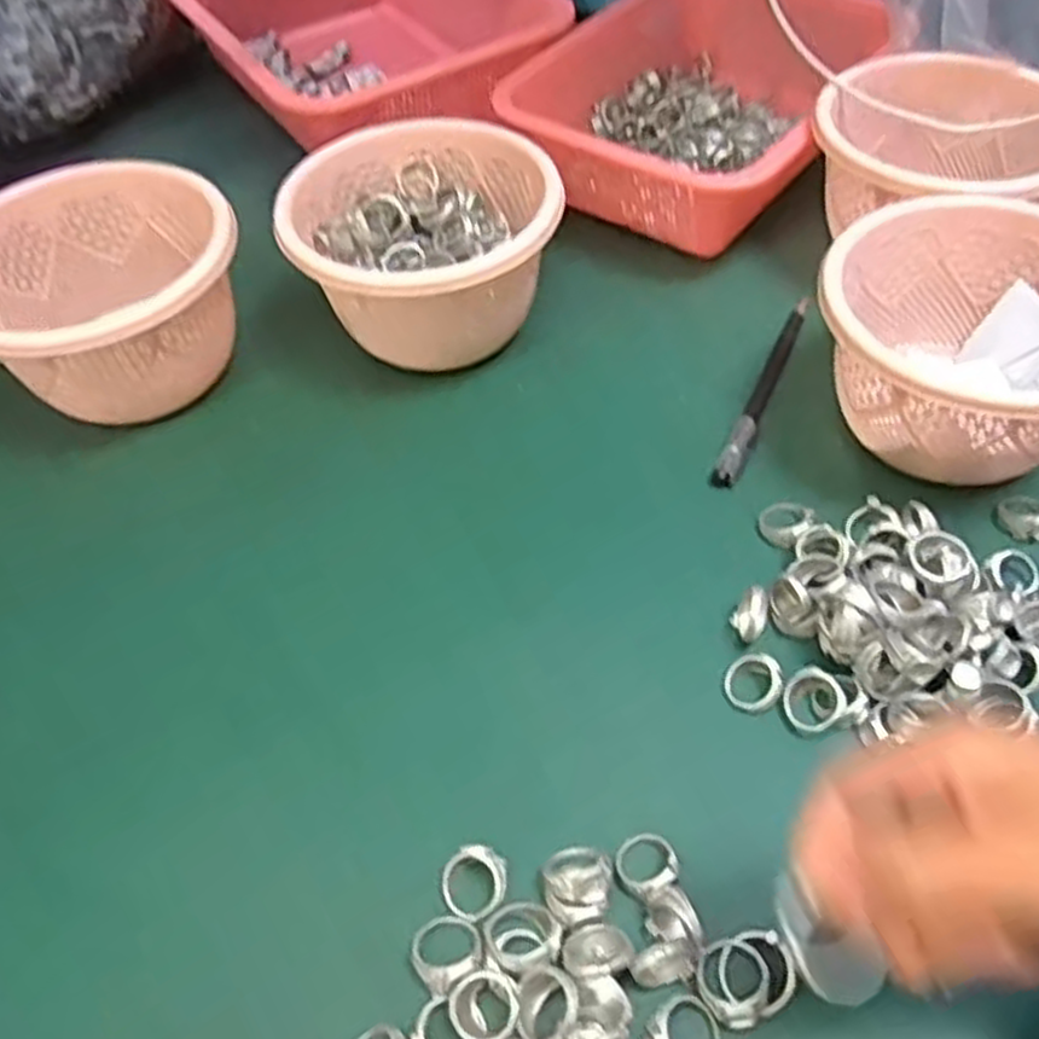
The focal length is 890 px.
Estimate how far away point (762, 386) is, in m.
0.485
